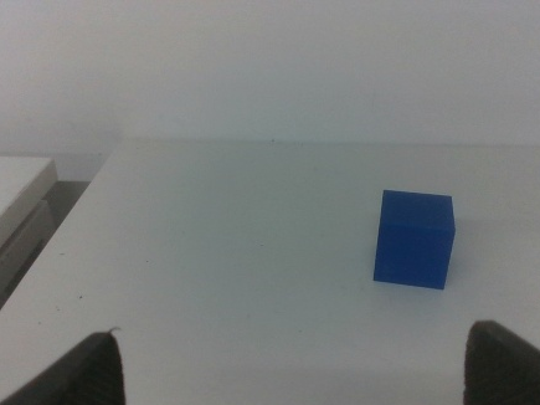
Query: Would you say the blue cube is wider than 3 cm?
Result: yep
